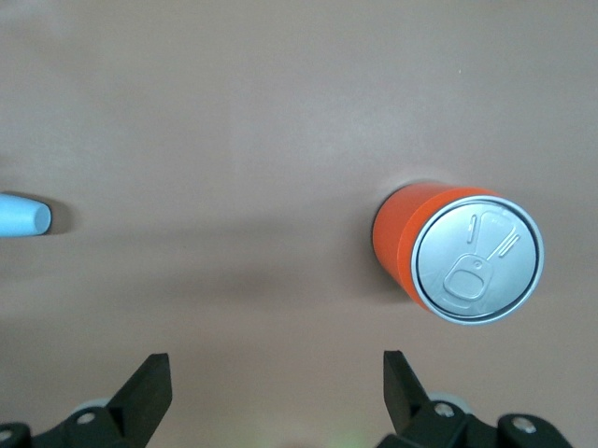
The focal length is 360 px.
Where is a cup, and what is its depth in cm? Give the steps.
Pixel: (23, 216)
Endpoints: (26, 197), (26, 236)
Size in the image = 236 - 197 = 39 px
Physical size ≈ 6.6 cm
Depth = focal length × physical size / size in the image = 360 × 6.6 / 39 = 60.9 cm
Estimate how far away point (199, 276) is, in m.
0.658
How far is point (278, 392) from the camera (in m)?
0.695
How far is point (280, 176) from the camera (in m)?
0.628
